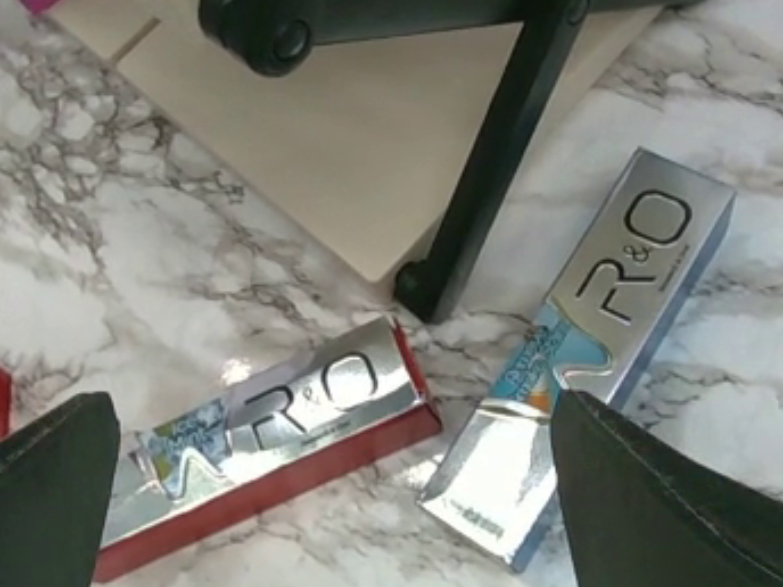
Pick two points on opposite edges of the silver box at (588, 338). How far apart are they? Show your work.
Actual size ≈ 18.4 cm
Edge pixels: (467, 539), (690, 171)
Size in the image = √((690 - 467)² + (539 - 171)²) = 430 px
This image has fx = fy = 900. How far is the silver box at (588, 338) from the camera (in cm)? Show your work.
Depth = focal length · actual size / size in the image = 900 · 18.4 / 430 = 38.5 cm
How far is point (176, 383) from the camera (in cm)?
46.9
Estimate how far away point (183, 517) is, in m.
0.40
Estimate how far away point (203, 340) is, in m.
0.47
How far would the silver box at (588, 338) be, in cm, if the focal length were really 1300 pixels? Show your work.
Depth = focal length · actual size / size in the image = 1300 · 18.4 / 430 = 55.6 cm
